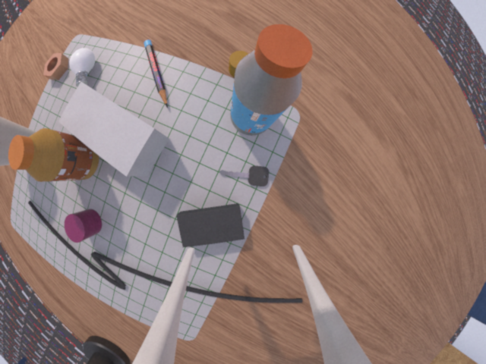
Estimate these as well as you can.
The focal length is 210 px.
hand-cam up/down offset from the gripper's centerline to the bottle at column 52, row 156	7.2 cm up
the cylinder at column 82, row 225 left/right of gripper	Left
end effector aim correction toward the cylinder at column 235, row 61	0.6 cm left / 15.0 cm up
